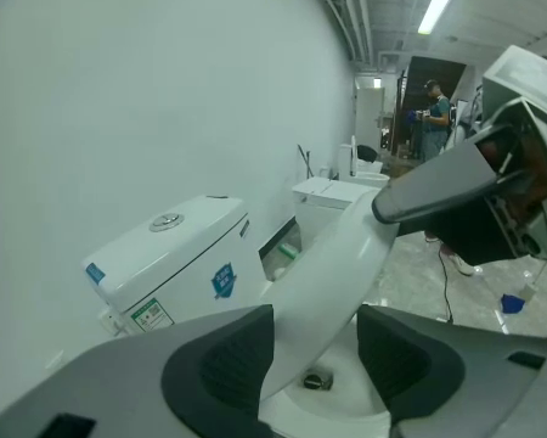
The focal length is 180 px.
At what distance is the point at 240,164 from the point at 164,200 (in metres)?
0.448

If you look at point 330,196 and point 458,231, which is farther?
point 330,196

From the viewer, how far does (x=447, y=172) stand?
0.071m

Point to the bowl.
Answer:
(320, 397)

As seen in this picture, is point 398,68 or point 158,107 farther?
point 398,68

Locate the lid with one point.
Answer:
[327, 278]

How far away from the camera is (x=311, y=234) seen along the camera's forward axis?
113.9 cm

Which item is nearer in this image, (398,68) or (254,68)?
(254,68)

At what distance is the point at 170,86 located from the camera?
1.820ft

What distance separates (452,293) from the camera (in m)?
0.718

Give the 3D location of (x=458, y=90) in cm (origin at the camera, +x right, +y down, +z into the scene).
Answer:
(391.1, -297.8, 226.2)

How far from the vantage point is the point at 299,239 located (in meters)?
1.488

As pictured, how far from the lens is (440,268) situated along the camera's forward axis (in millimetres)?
918

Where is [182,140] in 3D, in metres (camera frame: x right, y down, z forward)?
(-0.352, -0.293, 0.664)

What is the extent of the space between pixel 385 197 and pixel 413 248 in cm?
148.4

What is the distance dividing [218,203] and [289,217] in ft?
4.034

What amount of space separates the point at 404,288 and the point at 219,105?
4.497 ft

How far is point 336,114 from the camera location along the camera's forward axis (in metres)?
2.525

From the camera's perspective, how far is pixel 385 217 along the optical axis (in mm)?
97
